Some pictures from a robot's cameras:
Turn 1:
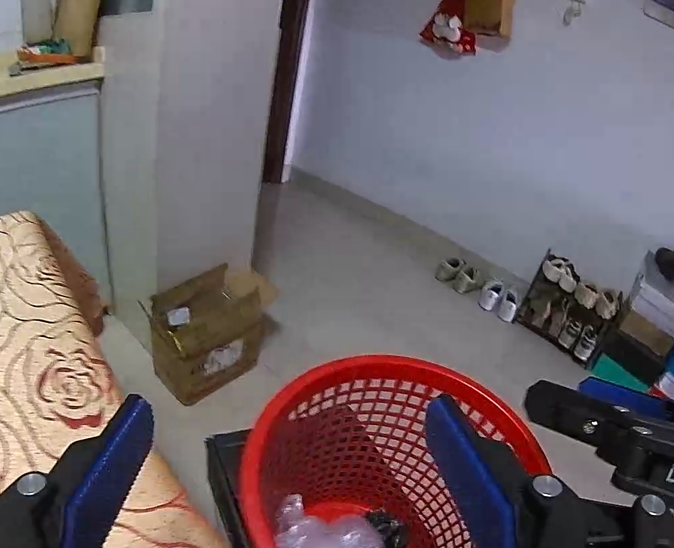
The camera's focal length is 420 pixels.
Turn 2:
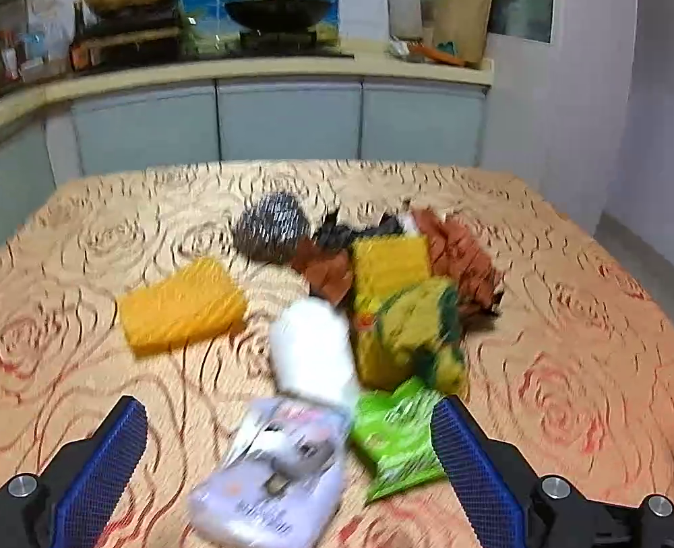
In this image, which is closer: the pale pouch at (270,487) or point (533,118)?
The nearer one is the pale pouch at (270,487).

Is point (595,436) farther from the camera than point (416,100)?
No.

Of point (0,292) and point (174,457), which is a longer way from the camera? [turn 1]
That would be point (174,457).

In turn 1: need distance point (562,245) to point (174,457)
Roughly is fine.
My estimate is 66 inches.

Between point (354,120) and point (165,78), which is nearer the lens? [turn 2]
Point (165,78).

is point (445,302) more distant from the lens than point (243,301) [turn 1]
Yes.

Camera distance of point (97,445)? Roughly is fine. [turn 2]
Roughly 3 inches from the viewpoint.

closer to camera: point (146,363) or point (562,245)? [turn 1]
Point (146,363), it seems.

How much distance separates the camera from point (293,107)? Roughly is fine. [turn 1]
That's 88 inches.

